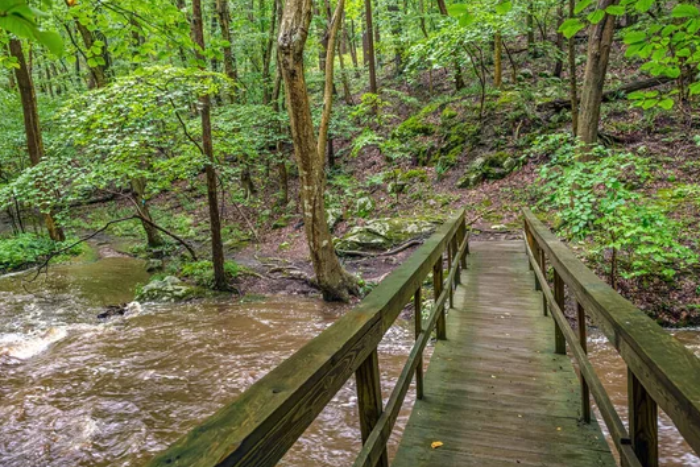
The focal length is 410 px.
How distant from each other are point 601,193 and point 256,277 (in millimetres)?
7873

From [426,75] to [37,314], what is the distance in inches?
687

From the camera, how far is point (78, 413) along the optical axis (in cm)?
508

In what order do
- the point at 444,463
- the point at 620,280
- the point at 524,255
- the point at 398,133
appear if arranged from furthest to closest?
the point at 398,133
the point at 524,255
the point at 620,280
the point at 444,463

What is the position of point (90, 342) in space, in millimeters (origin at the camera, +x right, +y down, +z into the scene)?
(-4576, 1918, 7310)

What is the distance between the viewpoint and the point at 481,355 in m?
3.97

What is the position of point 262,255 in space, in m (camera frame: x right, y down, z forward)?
(-2.70, 0.68, 12.74)

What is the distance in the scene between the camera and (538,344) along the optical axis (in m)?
4.12

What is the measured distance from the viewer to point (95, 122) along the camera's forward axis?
7.92 meters

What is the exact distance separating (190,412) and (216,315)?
3531 millimetres

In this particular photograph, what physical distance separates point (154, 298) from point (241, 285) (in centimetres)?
197

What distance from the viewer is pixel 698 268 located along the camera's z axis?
6760 millimetres

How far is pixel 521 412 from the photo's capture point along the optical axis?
295 centimetres

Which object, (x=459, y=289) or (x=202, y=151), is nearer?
(x=459, y=289)

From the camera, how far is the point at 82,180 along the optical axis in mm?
8591

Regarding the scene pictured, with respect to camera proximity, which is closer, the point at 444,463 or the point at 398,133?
the point at 444,463

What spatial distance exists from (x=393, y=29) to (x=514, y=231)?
12.6 meters

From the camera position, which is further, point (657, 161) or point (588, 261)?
point (657, 161)

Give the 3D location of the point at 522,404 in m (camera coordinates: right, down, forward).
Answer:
(1.31, 1.30, 3.06)

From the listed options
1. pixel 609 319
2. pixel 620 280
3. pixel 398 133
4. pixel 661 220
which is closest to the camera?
pixel 609 319

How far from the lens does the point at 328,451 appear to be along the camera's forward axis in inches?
170

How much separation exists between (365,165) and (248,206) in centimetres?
508

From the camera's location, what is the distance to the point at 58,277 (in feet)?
40.1
